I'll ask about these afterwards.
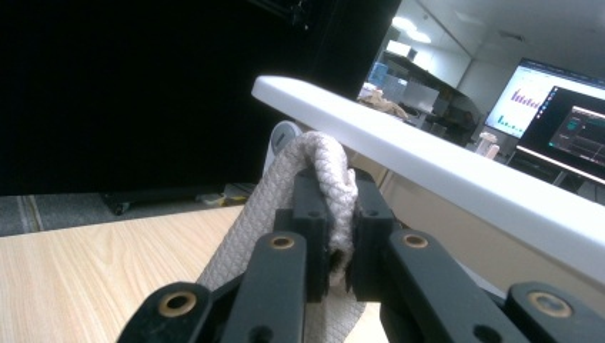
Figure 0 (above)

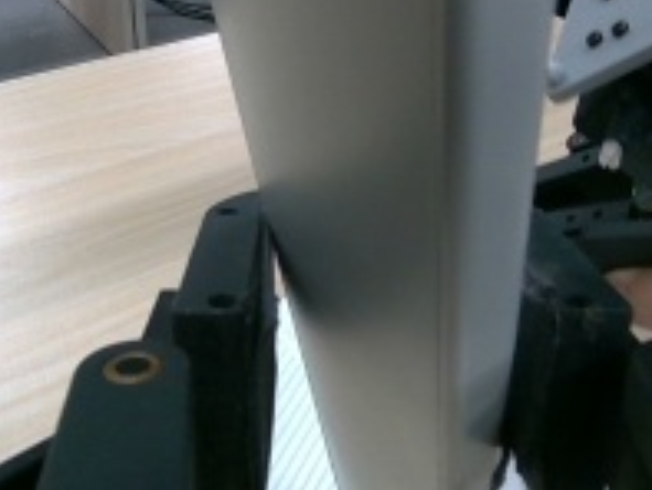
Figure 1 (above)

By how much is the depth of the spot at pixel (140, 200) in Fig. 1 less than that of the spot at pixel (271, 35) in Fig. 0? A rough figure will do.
3 ft
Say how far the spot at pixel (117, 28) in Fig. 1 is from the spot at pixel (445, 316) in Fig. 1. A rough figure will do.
6 ft
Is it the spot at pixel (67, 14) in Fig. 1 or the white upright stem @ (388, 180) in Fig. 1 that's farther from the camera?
the spot at pixel (67, 14) in Fig. 1
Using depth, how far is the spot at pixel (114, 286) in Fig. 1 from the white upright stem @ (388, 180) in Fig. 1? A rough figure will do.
1 ft
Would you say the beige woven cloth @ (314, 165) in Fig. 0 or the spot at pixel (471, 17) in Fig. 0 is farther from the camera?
the spot at pixel (471, 17) in Fig. 0
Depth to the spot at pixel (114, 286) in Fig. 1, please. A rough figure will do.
1 ft
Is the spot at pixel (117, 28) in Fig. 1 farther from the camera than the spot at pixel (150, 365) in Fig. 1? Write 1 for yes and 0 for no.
1
